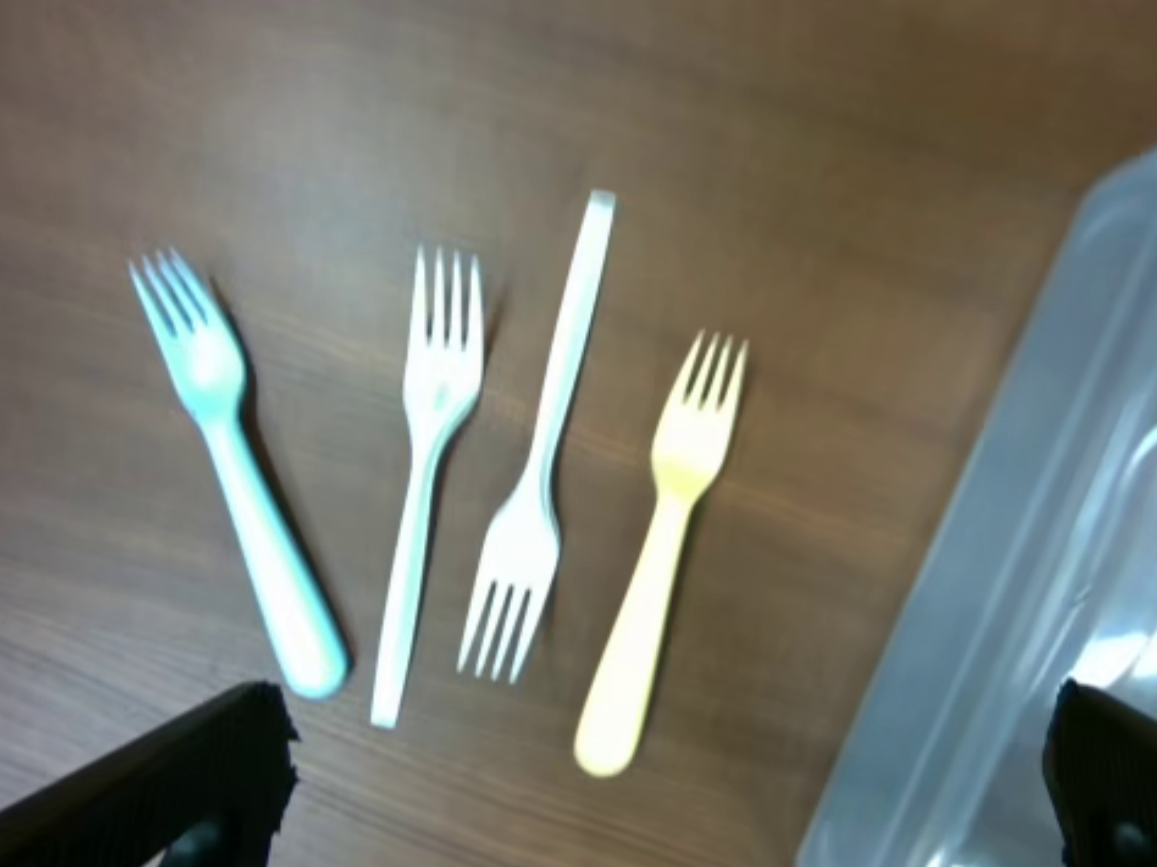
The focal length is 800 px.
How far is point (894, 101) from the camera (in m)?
0.282
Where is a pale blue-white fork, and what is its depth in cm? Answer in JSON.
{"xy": [191, 328], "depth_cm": 27.4}
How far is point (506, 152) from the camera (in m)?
0.278
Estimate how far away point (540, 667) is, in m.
0.286
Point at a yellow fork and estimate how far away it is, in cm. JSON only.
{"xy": [701, 406], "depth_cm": 28.3}
